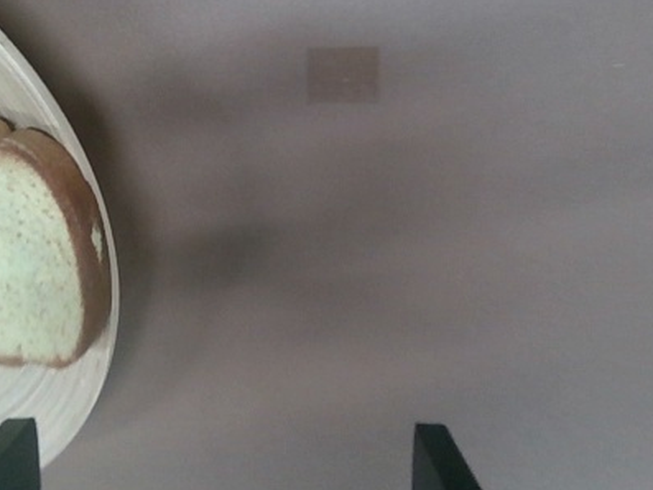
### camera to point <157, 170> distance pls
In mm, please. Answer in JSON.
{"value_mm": 282}

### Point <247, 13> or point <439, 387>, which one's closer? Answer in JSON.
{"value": "point <247, 13>"}

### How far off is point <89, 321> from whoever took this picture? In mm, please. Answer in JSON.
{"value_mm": 251}

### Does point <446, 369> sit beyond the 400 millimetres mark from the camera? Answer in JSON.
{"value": false}

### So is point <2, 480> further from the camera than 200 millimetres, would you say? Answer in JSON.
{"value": false}

